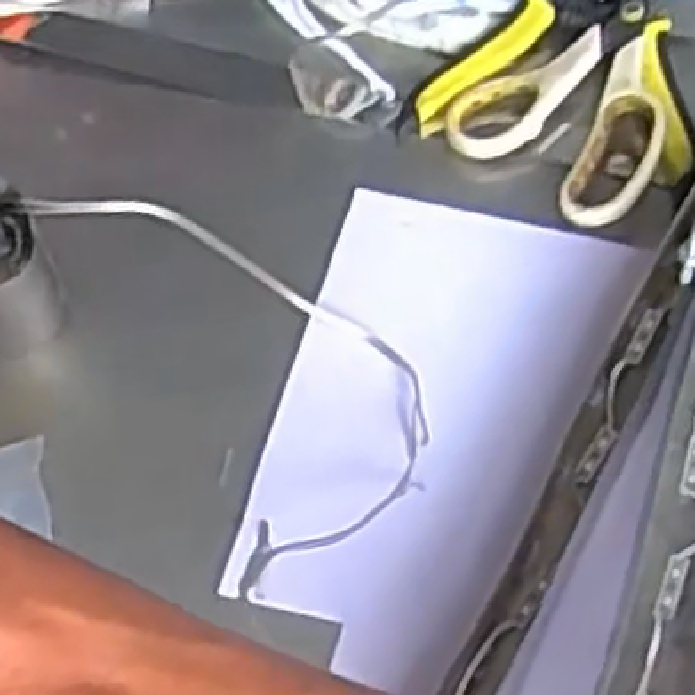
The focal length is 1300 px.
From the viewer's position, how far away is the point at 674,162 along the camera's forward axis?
580mm

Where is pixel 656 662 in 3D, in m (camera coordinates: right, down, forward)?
(0.116, 0.118, 0.476)

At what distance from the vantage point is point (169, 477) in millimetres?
545

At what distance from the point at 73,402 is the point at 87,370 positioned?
1.5cm

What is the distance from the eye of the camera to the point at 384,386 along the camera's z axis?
0.546m

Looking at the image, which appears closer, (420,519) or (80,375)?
(420,519)

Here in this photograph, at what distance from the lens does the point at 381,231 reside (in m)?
0.591

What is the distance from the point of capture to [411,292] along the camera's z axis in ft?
1.875

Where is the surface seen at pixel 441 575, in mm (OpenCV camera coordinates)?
(37, 89, 503)

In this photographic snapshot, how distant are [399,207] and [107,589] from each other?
339mm

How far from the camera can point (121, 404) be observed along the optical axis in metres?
0.562

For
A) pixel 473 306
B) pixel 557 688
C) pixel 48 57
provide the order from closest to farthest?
pixel 557 688 → pixel 473 306 → pixel 48 57

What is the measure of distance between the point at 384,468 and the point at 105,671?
259mm

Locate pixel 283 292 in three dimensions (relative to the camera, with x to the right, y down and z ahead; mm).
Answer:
(-27, -23, 557)

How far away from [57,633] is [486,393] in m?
0.291

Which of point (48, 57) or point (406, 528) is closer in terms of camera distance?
point (406, 528)

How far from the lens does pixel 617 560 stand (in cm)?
49.8

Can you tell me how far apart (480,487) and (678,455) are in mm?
81

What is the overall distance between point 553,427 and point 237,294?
0.147 m

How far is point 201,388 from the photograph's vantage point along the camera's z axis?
555 millimetres

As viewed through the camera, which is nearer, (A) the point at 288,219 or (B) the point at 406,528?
(B) the point at 406,528

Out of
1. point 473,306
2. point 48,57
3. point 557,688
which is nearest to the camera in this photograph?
point 557,688

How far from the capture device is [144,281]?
22.29 inches
